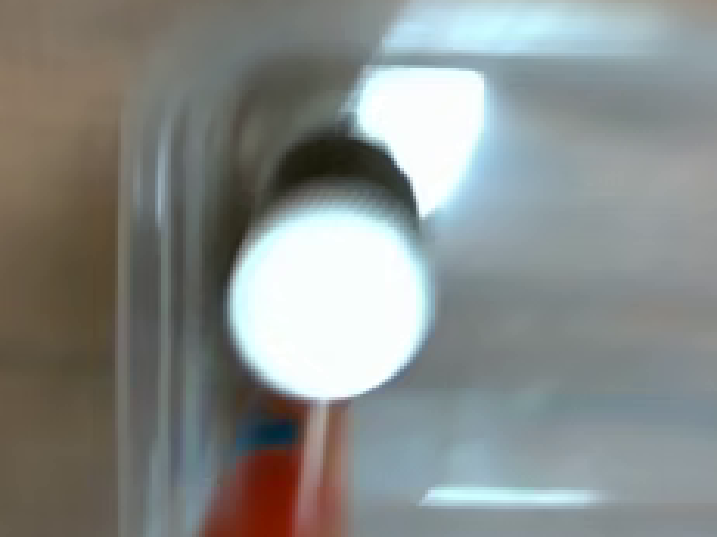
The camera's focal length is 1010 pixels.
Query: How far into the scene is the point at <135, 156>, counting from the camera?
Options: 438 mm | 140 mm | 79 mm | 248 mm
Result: 248 mm
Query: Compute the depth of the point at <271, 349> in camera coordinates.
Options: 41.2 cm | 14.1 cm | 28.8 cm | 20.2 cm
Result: 14.1 cm
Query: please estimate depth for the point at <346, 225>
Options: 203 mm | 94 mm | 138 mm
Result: 138 mm
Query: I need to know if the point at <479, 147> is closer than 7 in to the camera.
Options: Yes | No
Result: No
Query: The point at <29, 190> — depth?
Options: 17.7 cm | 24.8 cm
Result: 24.8 cm
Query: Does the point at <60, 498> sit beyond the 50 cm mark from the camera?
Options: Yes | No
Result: No
